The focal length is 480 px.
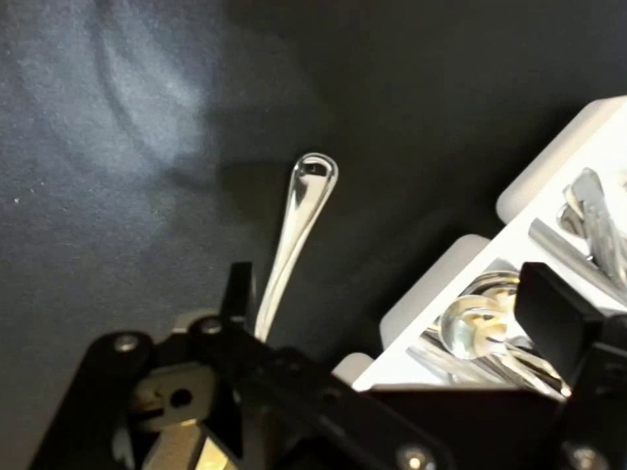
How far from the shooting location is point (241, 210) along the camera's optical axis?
243mm

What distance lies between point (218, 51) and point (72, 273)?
0.429ft

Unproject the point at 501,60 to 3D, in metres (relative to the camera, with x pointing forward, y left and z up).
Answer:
(0.240, -0.092, 0.085)

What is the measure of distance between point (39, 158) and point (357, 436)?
207 millimetres

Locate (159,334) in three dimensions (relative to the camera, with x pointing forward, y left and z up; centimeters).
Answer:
(25.9, 8.4, -5.4)

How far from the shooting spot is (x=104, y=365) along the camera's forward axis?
3.87 inches

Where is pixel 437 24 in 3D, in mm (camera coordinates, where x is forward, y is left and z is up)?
(229, -58, 99)

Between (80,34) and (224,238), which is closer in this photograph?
(80,34)

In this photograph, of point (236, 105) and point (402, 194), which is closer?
point (236, 105)

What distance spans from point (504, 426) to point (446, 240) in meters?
0.19

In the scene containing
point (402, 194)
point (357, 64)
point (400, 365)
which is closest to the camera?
point (357, 64)

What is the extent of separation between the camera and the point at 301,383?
0.288 ft

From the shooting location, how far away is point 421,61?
23.3cm

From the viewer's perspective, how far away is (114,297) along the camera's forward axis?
24.7 cm

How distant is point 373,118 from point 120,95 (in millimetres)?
119

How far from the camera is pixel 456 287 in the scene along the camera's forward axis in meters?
0.23

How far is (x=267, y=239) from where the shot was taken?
251mm

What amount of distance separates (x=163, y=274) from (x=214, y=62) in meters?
0.11

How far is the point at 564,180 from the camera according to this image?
0.707 ft

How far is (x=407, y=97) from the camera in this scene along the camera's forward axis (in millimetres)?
238

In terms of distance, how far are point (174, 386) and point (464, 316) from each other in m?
0.18

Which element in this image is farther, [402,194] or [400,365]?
[400,365]

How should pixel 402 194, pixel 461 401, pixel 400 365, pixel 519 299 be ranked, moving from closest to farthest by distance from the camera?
pixel 461 401 < pixel 519 299 < pixel 402 194 < pixel 400 365
